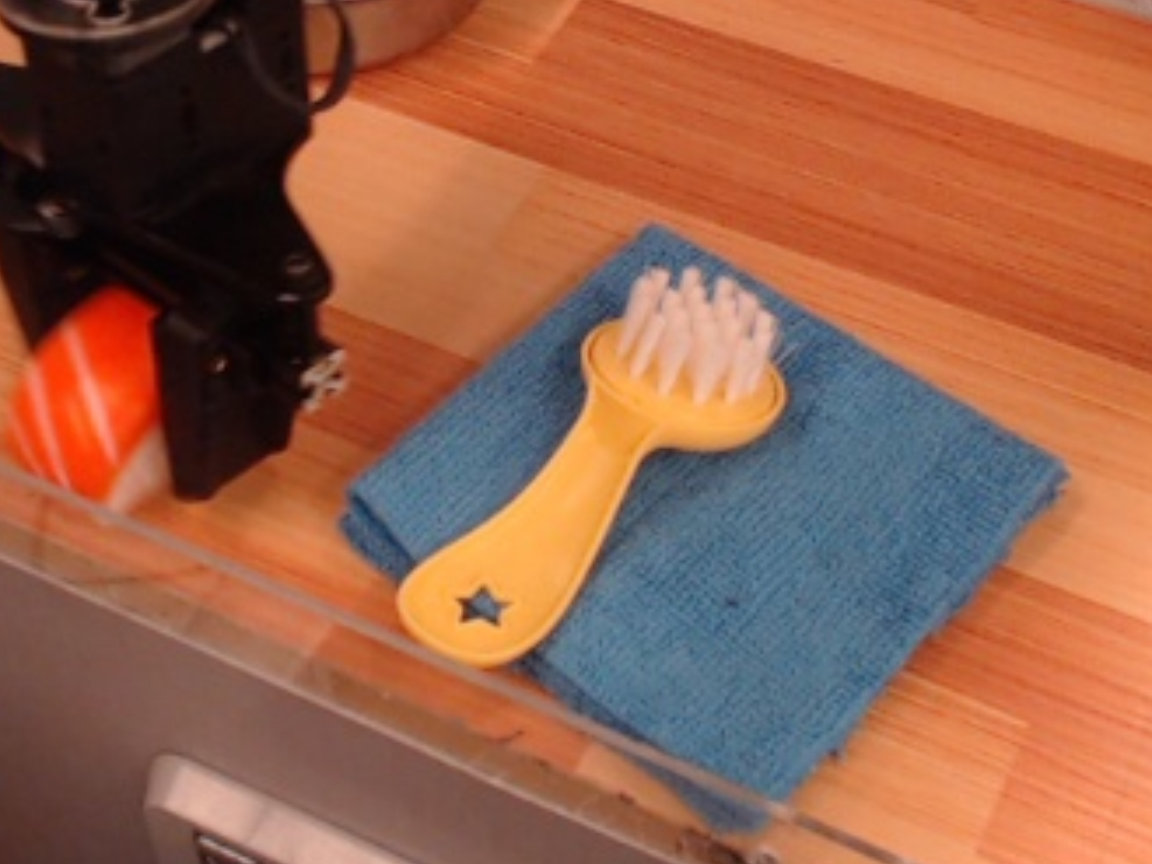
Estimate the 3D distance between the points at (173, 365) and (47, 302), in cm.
4.9
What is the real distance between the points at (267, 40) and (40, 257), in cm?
7.2
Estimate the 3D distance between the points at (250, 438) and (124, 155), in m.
0.074
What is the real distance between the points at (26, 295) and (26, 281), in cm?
0.4
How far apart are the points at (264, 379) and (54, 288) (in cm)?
6.2
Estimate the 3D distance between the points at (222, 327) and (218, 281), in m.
0.009
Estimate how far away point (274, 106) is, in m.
0.408
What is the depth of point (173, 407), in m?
0.411
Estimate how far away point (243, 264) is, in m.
0.384
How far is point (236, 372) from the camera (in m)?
0.400
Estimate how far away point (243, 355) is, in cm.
40.0
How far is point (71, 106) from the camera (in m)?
0.386
